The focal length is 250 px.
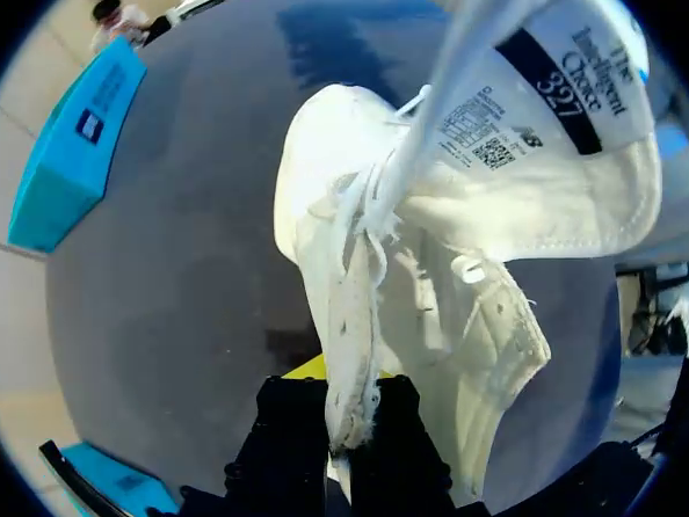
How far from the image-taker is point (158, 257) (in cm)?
19.6

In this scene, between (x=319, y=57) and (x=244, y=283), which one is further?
(x=319, y=57)

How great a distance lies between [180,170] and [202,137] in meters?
0.05

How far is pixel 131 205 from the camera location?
211mm

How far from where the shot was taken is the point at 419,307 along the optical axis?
164 millimetres

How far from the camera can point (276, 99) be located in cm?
22.0

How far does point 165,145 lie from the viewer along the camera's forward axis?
0.731 ft

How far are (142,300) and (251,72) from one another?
306mm

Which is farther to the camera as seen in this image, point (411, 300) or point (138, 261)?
point (138, 261)

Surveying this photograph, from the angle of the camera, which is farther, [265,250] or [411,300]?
[265,250]

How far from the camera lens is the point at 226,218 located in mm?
197

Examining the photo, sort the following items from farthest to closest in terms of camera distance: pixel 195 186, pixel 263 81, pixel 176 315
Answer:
pixel 263 81
pixel 195 186
pixel 176 315

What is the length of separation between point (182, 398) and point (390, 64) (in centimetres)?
42.9

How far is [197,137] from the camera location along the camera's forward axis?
219mm

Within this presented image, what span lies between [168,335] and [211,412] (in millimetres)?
83

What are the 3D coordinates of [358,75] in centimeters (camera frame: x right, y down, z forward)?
(1.7, -20.6, 22.0)

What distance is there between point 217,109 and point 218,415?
0.33 m

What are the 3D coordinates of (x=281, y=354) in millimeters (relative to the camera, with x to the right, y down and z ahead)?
(-49, 74, 175)

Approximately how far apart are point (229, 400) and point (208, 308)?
8.3cm

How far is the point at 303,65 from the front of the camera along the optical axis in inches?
9.05

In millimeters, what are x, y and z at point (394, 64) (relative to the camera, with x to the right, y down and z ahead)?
(62, -234, 223)

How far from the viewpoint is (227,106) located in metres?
0.22

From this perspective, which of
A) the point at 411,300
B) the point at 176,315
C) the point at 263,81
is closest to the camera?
the point at 411,300
